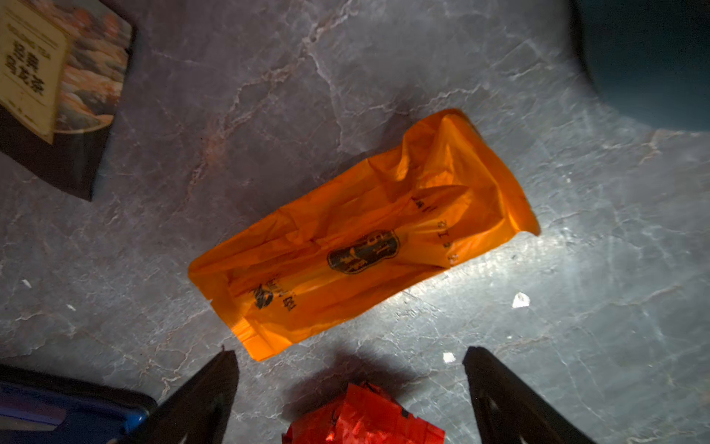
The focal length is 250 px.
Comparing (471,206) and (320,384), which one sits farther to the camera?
(320,384)

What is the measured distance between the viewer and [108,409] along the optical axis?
16.4 cm

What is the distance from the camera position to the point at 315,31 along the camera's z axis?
103 millimetres

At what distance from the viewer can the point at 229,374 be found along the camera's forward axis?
0.09 metres

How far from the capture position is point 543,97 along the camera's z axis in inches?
4.02

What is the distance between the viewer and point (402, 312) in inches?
5.36

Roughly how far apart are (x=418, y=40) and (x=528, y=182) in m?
0.07

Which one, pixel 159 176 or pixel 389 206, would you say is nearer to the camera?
pixel 389 206

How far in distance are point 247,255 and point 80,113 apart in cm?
10.4

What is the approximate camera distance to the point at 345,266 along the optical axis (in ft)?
0.32

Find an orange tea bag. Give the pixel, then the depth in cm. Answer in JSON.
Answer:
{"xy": [364, 238], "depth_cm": 9.9}

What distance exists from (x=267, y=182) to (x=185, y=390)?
0.08 metres

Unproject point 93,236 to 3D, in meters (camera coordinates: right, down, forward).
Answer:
(-0.146, 0.009, 0.141)

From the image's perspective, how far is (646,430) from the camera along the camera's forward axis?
5.59 inches

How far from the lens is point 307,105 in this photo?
0.11 meters

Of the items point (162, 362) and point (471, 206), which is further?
point (162, 362)

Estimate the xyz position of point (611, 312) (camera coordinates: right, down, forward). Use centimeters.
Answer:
(13.0, 4.3, 12.5)

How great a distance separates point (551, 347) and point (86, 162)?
0.846ft
